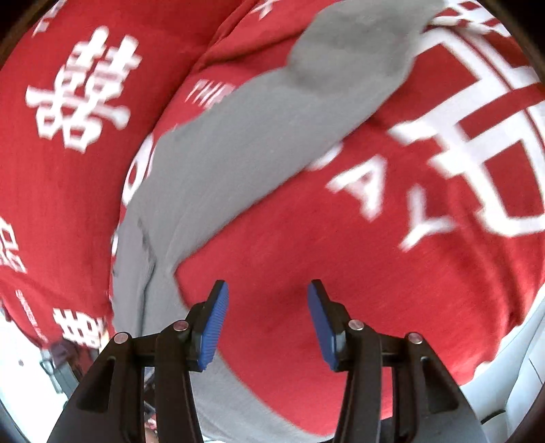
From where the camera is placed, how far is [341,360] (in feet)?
0.203

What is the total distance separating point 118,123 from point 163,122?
0.370 ft

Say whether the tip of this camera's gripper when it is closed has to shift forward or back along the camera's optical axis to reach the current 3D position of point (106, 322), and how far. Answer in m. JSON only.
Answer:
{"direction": "forward", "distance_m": 0.475}

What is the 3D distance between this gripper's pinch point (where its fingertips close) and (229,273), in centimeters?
3.3

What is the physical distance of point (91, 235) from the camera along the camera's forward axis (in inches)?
14.45

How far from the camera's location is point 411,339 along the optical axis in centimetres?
6.0

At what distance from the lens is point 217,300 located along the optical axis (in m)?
0.093

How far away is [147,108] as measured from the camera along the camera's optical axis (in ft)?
0.912

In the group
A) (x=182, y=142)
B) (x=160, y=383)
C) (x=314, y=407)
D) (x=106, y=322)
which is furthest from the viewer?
(x=106, y=322)

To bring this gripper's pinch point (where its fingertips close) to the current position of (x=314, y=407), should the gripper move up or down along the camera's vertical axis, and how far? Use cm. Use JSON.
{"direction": "down", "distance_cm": 9.5}

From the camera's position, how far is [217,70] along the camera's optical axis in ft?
0.648

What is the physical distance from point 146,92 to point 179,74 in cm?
6.4

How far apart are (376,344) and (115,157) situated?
0.443 meters

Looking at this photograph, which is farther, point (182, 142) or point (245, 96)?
point (182, 142)

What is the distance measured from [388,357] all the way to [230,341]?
118 millimetres

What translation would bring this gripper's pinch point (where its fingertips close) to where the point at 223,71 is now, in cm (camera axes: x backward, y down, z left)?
(-6.1, -22.7, 5.4)

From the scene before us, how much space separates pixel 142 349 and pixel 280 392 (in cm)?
11.3

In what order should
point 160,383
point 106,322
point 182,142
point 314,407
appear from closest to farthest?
1. point 160,383
2. point 314,407
3. point 182,142
4. point 106,322

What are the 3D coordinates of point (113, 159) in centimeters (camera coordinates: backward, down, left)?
(-29.9, -13.7, 29.1)

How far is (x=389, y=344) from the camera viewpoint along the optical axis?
6.5 centimetres

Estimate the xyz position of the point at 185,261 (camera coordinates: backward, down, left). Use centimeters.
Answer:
(-17.5, 2.6, 7.3)

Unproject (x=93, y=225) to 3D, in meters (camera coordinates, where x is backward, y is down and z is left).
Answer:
(-0.356, -0.017, 0.398)

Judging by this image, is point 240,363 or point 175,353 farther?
point 240,363

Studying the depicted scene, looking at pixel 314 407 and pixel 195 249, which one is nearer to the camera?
pixel 314 407

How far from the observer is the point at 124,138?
11.23 inches

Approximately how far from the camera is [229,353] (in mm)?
145

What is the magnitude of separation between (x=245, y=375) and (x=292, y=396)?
0.042m
